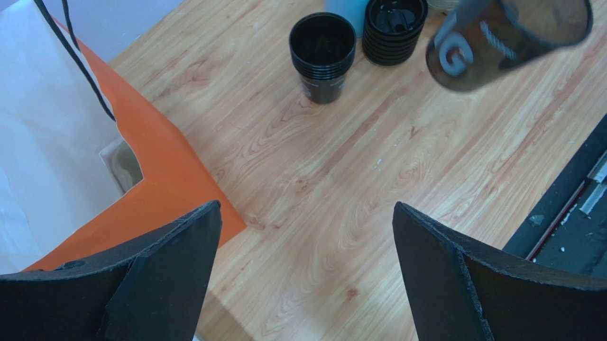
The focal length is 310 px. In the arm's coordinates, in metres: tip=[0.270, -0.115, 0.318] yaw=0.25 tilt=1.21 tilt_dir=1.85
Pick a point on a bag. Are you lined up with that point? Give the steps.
Bag: pixel (104, 178)
Going straight down, the gripper lands at: (325, 257)
Gap right in the picture ≈ -0.311 m
Gap up in the picture ≈ 0.103 m
Picture right, in the arm's axes = (cos(yaw), sin(yaw)) = (cos(0.25), sin(0.25)) = (0.969, 0.247)
Picture up, in the arm's axes = (-sin(yaw), cos(yaw)) = (-0.247, 0.969)
Move = gap right · picture right + gap up · picture up = -0.311 · (0.969, 0.247) + 0.103 · (-0.247, 0.969) = (-0.327, 0.023) m
Goal = tip + move = (0.270, -0.115) + (-0.327, 0.023) = (-0.057, -0.092) m
Length of the move = √((-0.327)² + 0.023²) = 0.328 m
Lined up (within 0.02 m)? 0.328 ≥ 0.02, so no
